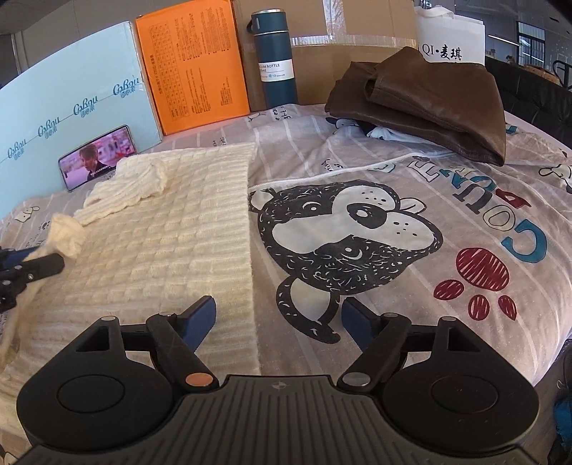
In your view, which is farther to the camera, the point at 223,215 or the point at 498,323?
the point at 223,215

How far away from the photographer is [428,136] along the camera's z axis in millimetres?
277

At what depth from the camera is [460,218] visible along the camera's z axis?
202 mm

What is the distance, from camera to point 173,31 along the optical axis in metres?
0.384

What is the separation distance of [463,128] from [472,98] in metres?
0.076

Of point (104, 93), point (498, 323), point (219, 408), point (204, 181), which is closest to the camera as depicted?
point (219, 408)

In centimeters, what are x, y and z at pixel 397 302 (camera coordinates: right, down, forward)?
(7.6, 4.1, 15.3)

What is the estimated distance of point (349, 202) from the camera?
0.779 ft

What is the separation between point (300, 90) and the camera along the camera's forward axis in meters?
0.522

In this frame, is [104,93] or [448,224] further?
[104,93]

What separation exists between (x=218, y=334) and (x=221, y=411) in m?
0.105

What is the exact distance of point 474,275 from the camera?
0.155 meters

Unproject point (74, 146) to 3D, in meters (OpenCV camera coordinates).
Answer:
(-0.391, -0.176, 0.384)

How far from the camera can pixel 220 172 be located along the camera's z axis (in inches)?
10.27

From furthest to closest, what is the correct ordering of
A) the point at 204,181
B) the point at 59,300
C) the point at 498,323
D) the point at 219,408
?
the point at 204,181 > the point at 59,300 > the point at 498,323 > the point at 219,408

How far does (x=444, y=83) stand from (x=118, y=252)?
444 millimetres

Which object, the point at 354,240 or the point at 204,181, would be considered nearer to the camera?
the point at 354,240

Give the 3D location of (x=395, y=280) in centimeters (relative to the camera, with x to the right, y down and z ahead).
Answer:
(8.0, 2.9, 16.7)

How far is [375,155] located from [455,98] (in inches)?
5.48

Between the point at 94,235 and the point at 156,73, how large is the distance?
394 millimetres

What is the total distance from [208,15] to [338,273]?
534 millimetres

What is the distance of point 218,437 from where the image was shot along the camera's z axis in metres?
0.039

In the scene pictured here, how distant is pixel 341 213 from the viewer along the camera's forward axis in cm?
22.7
